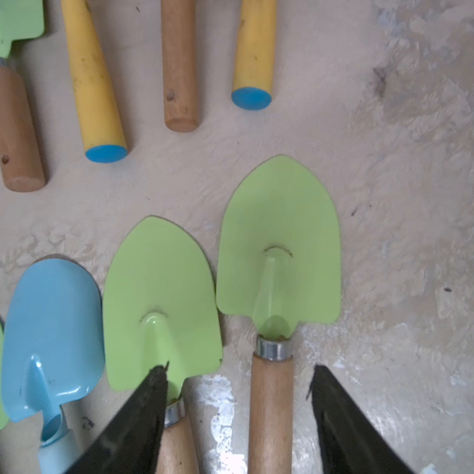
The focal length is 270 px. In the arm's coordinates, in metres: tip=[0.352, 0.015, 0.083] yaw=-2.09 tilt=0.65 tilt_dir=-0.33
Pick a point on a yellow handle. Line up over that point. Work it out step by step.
Yellow handle: pixel (103, 137)
Where the gripper would land: (254, 353)
Gap right in the image: about -0.094 m
Gap up in the image: about 0.118 m
Image right, in the arm's axes = (cos(yaw), sin(yaw)) = (cos(-2.09), sin(-2.09)) = (-0.496, -0.868)
Image up, in the arm's axes = (-sin(yaw), cos(yaw)) = (0.868, -0.496)
Move = gap right * image right + gap up * image up = -0.094 * (-0.496, -0.868) + 0.118 * (0.868, -0.496) = (0.149, 0.023) m
Goal = tip + move = (0.352, 0.015) + (0.149, 0.023) = (0.501, 0.038) m
Length of the move = sqrt(0.149^2 + 0.023^2) = 0.151 m
Lined up before moving (within 0.02 m)? 0.151 >= 0.02, so no
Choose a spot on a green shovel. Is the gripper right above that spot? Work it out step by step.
Green shovel: pixel (280, 272)
Where the gripper would land: (254, 353)
Gap right in the image: about 0.015 m
Gap up in the image: about 0.041 m
Image right, in the arm's axes = (cos(yaw), sin(yaw)) = (cos(-2.09), sin(-2.09)) = (-0.496, -0.868)
Image up, in the arm's axes = (-sin(yaw), cos(yaw)) = (0.868, -0.496)
Move = gap right * image right + gap up * image up = 0.015 * (-0.496, -0.868) + 0.041 * (0.868, -0.496) = (0.028, -0.033) m
Goal = tip + move = (0.352, 0.015) + (0.028, -0.033) = (0.380, -0.018) m
Length of the move = sqrt(0.028^2 + (-0.033)^2) = 0.043 m
Lined up (within 0.02 m)? 0.043 >= 0.02, so no
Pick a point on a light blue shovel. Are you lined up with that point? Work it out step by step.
Light blue shovel: pixel (53, 352)
Where the gripper would land: (254, 353)
Gap right in the image: about -0.120 m
Gap up in the image: about -0.004 m
Image right, in the arm's axes = (cos(yaw), sin(yaw)) = (cos(-2.09), sin(-2.09)) = (-0.496, -0.868)
Image up, in the arm's axes = (-sin(yaw), cos(yaw)) = (0.868, -0.496)
Move = gap right * image right + gap up * image up = -0.120 * (-0.496, -0.868) + (-0.004) * (0.868, -0.496) = (0.056, 0.106) m
Goal = tip + move = (0.352, 0.015) + (0.056, 0.106) = (0.408, 0.121) m
Length of the move = sqrt(0.056^2 + 0.106^2) = 0.120 m
Lined up (within 0.02 m)? 0.120 >= 0.02, so no
